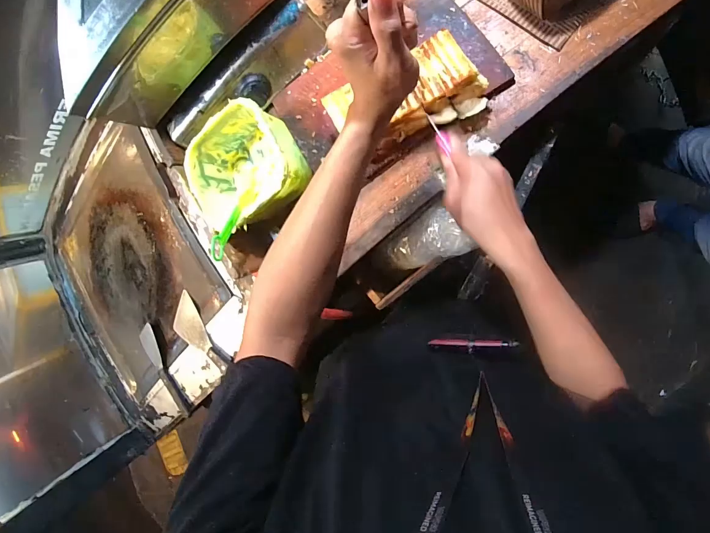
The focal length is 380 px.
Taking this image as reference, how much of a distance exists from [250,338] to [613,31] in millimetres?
587

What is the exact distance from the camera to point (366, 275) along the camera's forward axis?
2.471ft

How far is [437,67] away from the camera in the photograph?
1.266 ft

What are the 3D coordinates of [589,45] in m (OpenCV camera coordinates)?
(0.306, -0.301, 0.375)

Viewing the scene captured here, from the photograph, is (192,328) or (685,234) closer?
(192,328)

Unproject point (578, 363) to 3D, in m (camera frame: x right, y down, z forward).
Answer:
(0.211, 0.100, 0.312)

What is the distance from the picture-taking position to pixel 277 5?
457 mm

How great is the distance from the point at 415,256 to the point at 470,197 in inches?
8.89

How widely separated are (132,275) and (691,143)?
53.38 inches

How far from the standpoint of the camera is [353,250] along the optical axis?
0.535 m

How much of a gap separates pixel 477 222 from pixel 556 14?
13.25 inches

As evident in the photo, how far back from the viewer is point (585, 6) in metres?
0.361

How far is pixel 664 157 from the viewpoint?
978 millimetres

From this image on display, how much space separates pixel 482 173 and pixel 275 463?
0.313 m

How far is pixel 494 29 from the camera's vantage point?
16.45 inches

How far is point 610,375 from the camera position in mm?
301

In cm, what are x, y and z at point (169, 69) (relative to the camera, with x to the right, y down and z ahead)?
(-31.1, -29.0, 48.6)

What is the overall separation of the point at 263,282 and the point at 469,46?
386 mm

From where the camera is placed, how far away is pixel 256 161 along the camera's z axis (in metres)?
0.562
